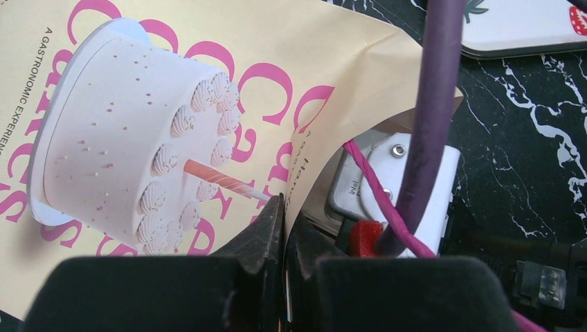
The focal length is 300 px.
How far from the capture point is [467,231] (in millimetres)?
166

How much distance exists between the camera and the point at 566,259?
131 millimetres

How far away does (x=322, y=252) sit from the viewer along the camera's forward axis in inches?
3.21

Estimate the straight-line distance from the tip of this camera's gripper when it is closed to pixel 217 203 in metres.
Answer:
0.049

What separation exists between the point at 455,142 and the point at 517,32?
5.21 inches

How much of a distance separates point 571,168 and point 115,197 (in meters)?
0.385

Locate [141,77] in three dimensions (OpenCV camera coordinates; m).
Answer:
(-0.065, -0.041, 0.133)

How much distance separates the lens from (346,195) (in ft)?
0.396

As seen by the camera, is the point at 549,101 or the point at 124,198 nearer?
the point at 124,198

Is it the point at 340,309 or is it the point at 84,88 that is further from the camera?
the point at 84,88

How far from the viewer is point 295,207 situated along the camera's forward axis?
11.5cm

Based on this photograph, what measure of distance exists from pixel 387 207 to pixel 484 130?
255 millimetres

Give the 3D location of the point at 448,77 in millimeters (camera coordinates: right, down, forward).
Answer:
(40, -23, 73)

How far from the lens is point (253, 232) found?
98 mm

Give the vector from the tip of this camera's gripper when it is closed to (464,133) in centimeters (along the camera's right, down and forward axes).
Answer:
(17.5, -5.4, 14.1)

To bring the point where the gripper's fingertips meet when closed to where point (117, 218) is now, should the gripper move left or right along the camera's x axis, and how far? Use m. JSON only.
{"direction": "left", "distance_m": 0.071}

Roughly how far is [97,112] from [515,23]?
377mm

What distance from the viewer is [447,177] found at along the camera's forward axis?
11.8 centimetres

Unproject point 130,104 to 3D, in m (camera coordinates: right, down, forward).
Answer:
(-0.068, -0.028, 0.129)

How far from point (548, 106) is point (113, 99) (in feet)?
1.230

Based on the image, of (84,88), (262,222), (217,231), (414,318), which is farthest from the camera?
(217,231)

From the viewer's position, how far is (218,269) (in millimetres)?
35

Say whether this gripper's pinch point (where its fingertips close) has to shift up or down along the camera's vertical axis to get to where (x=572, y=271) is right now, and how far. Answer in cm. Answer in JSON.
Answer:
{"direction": "down", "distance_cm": 2.6}

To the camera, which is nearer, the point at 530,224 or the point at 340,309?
the point at 340,309

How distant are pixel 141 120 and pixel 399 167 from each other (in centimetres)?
11.0

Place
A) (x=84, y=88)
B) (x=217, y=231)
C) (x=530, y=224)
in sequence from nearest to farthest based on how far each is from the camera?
(x=84, y=88) < (x=217, y=231) < (x=530, y=224)

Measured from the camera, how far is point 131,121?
0.128m
